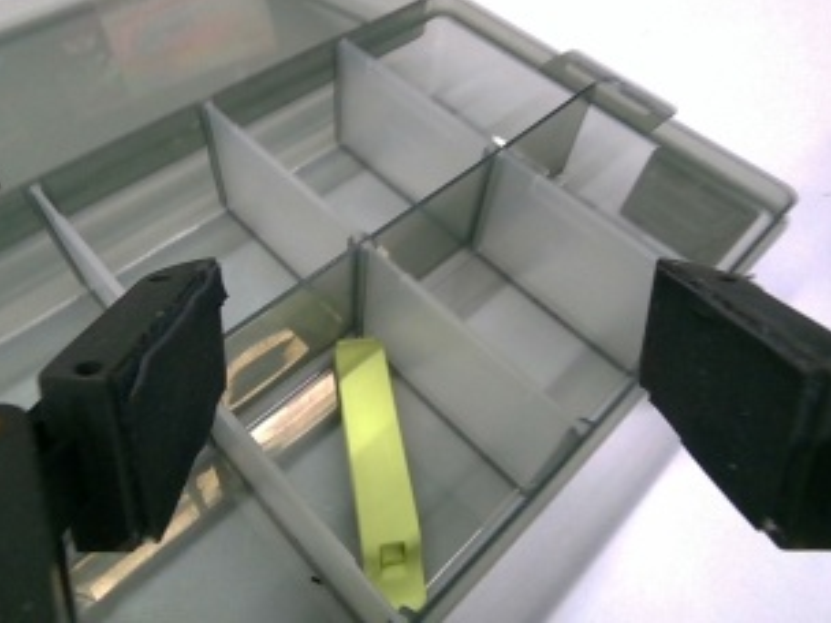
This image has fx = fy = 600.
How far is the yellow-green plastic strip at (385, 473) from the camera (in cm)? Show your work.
Real span ≈ 1.4 cm
Endpoints: (349, 479), (409, 470)
Span in pixels = √((409 - 349)² + (479 - 470)²) = 61 px
Distance from the camera = focal length × real span / span in pixels = 600 × 1.4 / 61 = 13.8 cm
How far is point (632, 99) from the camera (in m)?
0.184
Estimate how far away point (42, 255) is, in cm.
16.5
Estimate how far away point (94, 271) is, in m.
0.134
